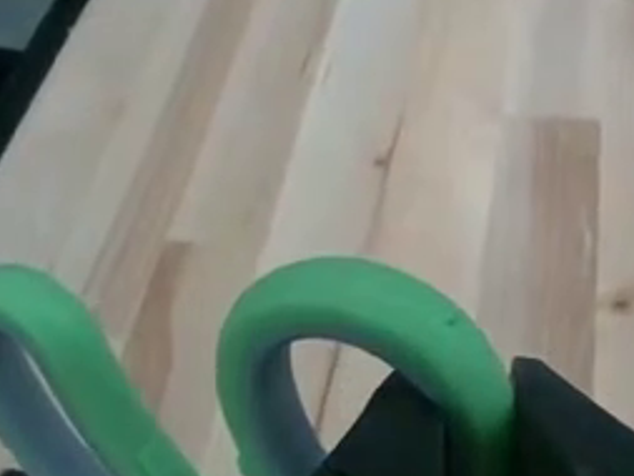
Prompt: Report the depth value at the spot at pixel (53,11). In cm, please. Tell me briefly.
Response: Depth: 46.3cm.

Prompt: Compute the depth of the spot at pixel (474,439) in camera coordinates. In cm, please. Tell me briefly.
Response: It's about 8.9cm away.

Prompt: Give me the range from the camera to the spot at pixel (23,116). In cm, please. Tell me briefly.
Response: The camera is 41.7cm from the spot at pixel (23,116).

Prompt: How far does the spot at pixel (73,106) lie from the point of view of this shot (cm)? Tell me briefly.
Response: Roughly 41.6cm from the viewpoint.

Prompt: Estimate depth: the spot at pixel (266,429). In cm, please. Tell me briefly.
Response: I'd estimate 11.4cm.

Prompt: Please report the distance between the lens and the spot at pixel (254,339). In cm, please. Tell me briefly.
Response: 10.6cm.

